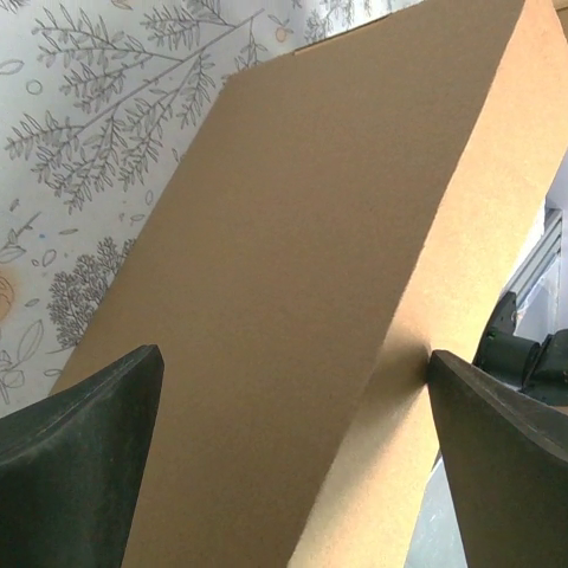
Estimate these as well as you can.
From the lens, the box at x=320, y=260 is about 16cm away.
